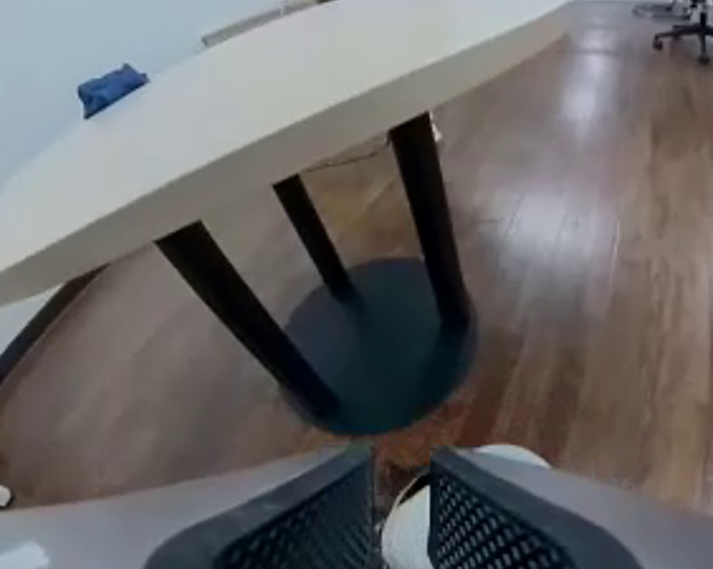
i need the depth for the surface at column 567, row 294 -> 33.2 inches.
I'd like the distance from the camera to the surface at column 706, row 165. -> 37.4 inches.
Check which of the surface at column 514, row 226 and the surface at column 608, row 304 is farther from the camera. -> The surface at column 514, row 226.
